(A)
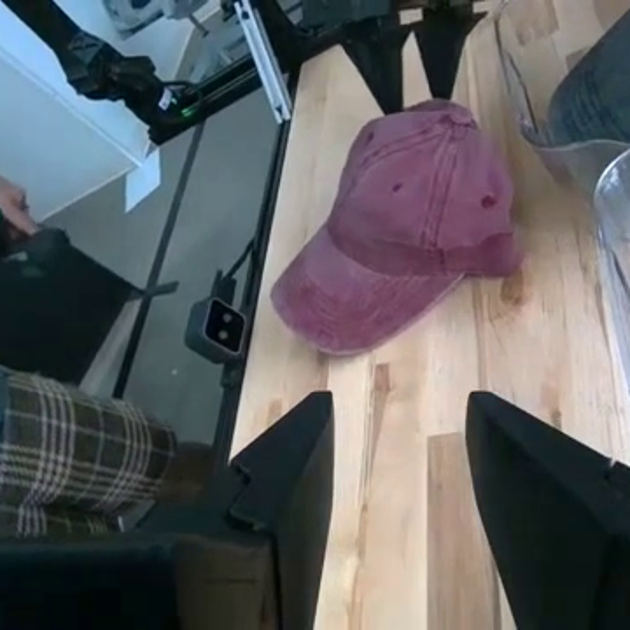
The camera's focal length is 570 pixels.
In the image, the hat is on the right.
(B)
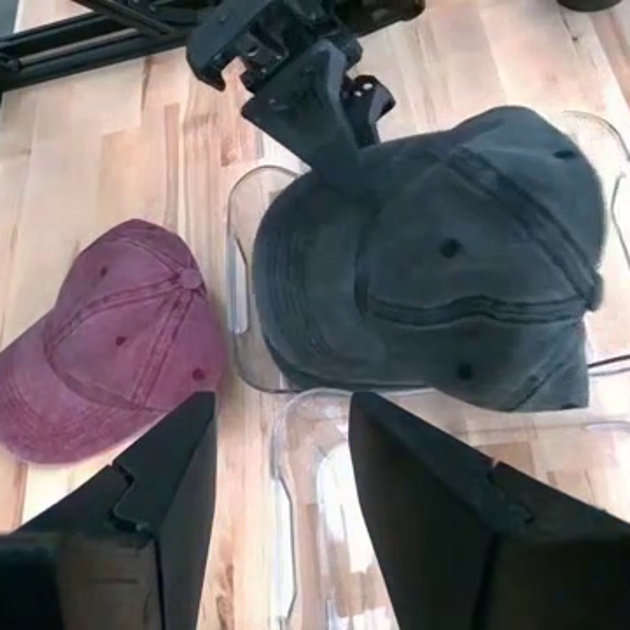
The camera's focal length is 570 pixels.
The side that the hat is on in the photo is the left.
